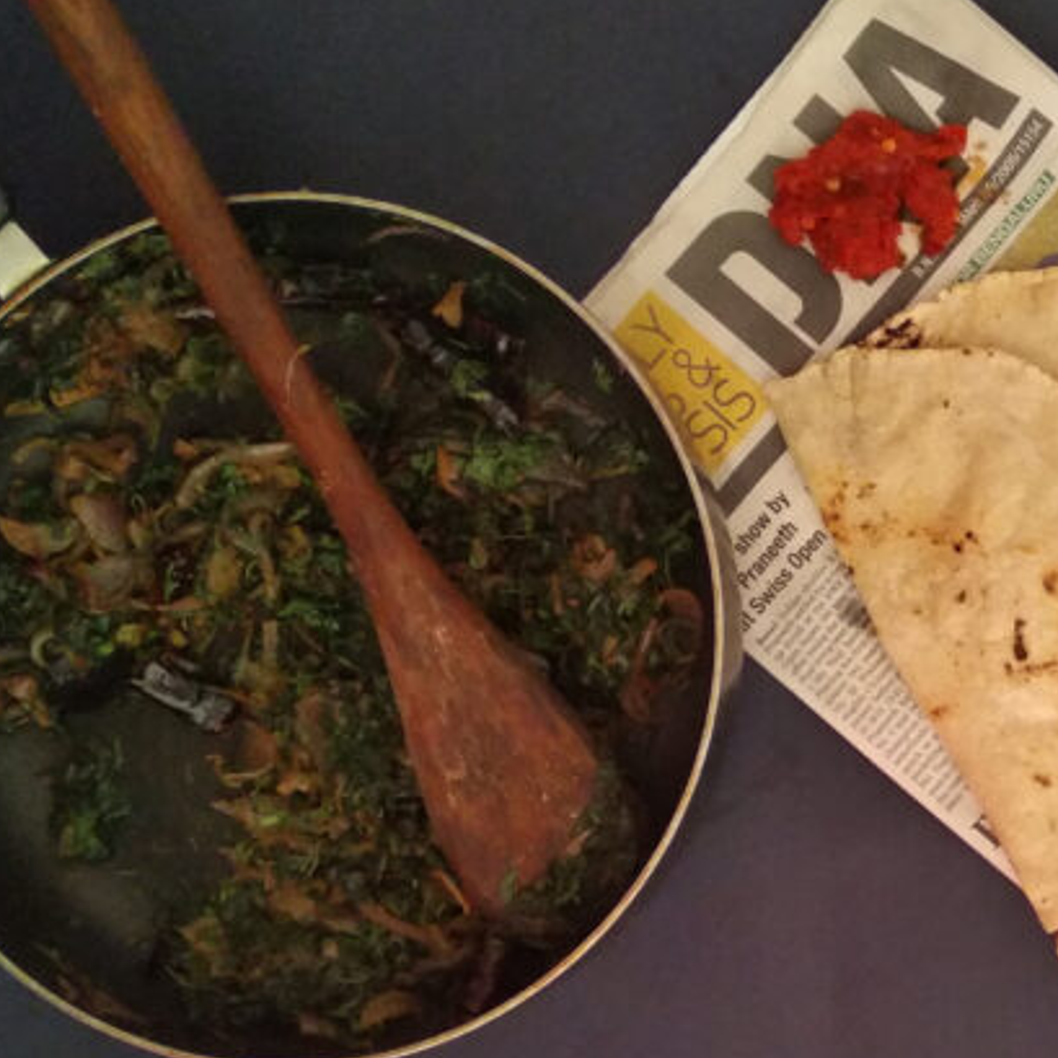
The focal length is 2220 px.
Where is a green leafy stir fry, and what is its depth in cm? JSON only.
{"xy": [293, 616], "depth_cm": 58.2}
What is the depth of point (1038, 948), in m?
0.61
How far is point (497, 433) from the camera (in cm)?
57.8
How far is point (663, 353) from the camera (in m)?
0.61
